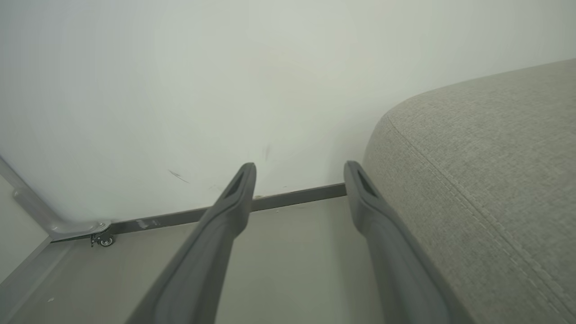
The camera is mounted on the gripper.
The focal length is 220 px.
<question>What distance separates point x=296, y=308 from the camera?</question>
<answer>Point x=296, y=308 appears at a camera distance of 46.0 cm.</answer>
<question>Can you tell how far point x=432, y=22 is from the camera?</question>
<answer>The range from the camera to point x=432, y=22 is 42.7 cm.</answer>
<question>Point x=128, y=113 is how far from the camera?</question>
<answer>Point x=128, y=113 appears at a camera distance of 53.4 cm.</answer>
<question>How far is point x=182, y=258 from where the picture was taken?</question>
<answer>Point x=182, y=258 appears at a camera distance of 6.5 cm.</answer>
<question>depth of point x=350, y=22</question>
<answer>From the viewpoint of this photo, point x=350, y=22 is 42.8 cm away.</answer>
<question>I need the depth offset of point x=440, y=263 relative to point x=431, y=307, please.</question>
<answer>The front-to-back separation from point x=431, y=307 back to point x=440, y=263 is 12.5 cm.</answer>
